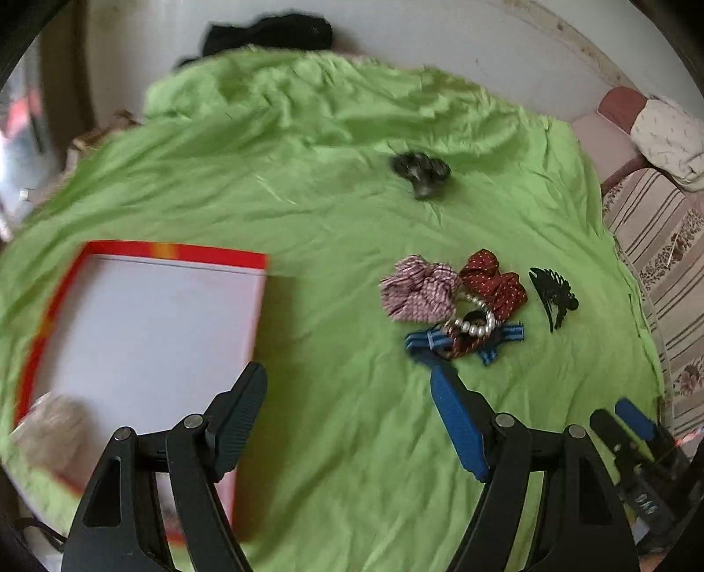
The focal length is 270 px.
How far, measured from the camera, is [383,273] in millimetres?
294

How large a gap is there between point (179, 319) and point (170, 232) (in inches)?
5.29

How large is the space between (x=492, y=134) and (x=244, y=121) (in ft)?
1.577

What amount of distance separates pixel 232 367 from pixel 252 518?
12.5 cm

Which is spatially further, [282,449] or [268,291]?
[268,291]

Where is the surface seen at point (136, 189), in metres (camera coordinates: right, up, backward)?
(-0.344, 0.169, -0.310)

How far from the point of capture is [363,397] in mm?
216

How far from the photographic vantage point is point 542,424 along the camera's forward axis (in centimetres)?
21.3

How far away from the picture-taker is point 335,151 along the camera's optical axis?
0.419m

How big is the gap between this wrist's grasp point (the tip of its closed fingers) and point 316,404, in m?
0.096

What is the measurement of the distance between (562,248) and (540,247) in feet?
0.199

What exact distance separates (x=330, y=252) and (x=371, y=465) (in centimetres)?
22.0

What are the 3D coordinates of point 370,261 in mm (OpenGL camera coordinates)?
(23, 37, -302)

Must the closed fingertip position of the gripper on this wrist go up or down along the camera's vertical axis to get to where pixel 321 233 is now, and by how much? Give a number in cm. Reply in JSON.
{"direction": "up", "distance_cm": 10.7}

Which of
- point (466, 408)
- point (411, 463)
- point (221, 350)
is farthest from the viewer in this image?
point (221, 350)

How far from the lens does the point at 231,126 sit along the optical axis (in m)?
0.389

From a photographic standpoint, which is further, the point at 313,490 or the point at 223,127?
the point at 223,127

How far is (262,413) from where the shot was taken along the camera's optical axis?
19.2 centimetres

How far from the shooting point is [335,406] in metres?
0.207

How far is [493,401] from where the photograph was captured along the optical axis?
22.7 centimetres

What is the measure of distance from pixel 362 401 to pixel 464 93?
580 mm

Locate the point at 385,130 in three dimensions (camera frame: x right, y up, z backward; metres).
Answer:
(0.064, 0.297, -0.426)

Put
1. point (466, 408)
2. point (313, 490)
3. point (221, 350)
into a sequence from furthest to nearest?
point (221, 350)
point (313, 490)
point (466, 408)

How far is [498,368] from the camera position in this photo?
0.819ft

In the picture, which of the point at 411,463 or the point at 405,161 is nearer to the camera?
the point at 411,463

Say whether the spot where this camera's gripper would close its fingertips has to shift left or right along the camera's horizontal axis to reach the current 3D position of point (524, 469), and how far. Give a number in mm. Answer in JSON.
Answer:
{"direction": "right", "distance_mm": 46}

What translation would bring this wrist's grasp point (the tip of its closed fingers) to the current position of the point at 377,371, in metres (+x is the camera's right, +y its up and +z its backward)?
(0.024, -0.033, -0.102)
